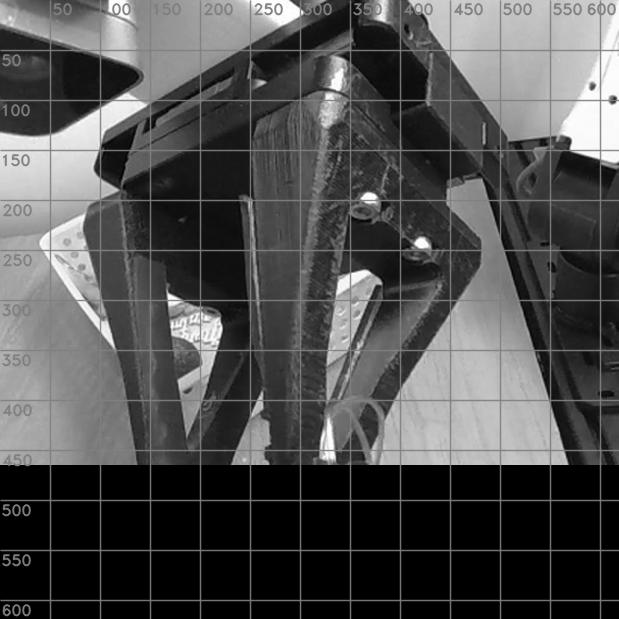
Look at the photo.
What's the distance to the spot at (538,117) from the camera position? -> 71.1 cm
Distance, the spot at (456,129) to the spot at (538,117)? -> 63.6 cm
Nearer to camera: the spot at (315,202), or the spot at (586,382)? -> the spot at (315,202)
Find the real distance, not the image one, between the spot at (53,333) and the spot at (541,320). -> 46.5 cm
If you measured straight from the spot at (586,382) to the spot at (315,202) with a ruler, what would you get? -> 37.8 cm
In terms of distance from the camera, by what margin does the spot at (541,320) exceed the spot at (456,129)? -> 35.0 cm
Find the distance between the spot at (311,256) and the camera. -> 11.0 cm
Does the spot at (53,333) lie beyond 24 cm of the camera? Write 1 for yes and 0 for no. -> 1
